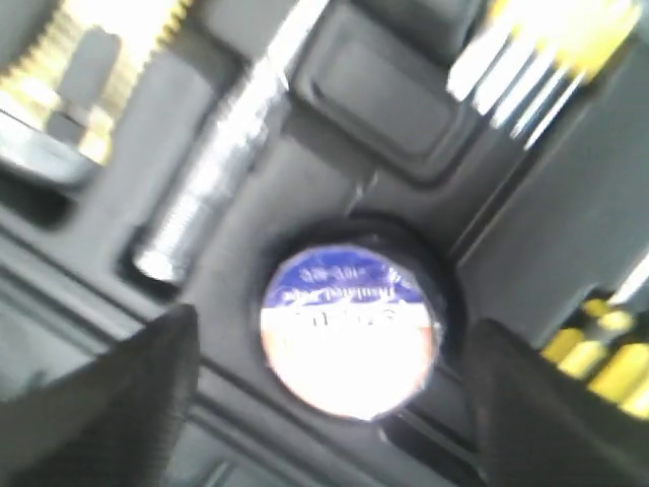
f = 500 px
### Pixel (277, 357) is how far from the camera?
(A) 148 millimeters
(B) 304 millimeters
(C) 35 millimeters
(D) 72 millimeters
(A)

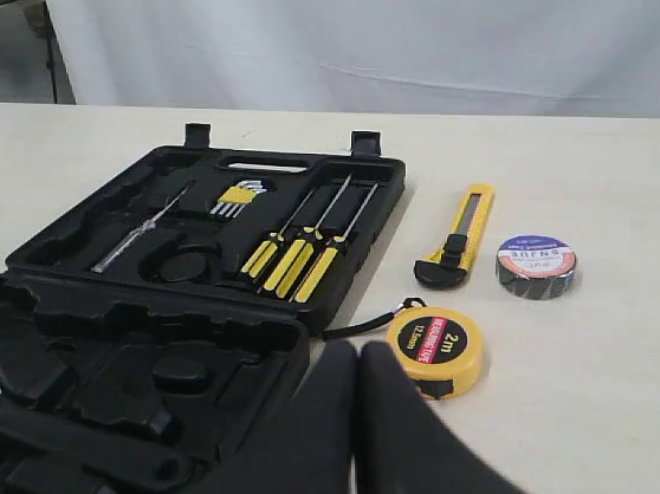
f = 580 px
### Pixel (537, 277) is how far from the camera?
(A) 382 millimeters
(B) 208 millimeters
(A)

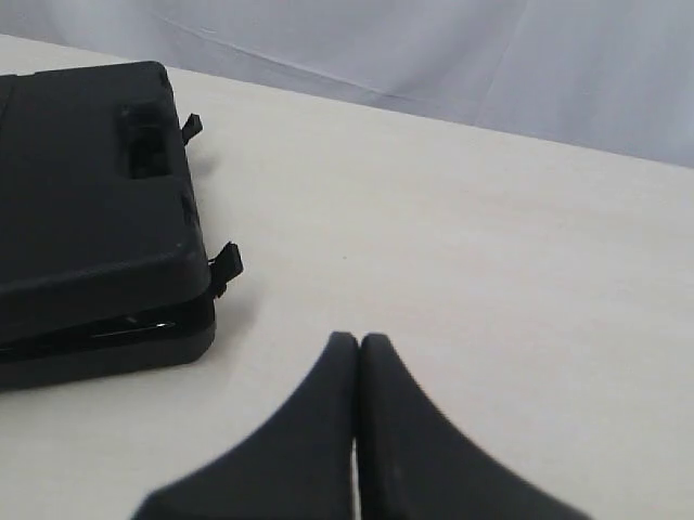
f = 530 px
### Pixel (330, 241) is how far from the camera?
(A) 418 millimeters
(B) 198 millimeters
(A)

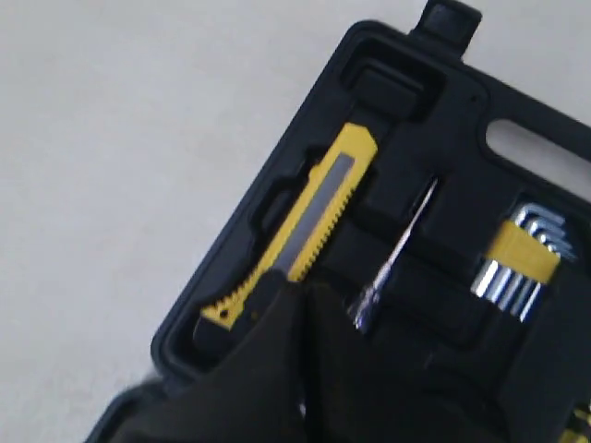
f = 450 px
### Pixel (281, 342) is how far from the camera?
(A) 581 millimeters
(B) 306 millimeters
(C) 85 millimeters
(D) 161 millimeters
(C)

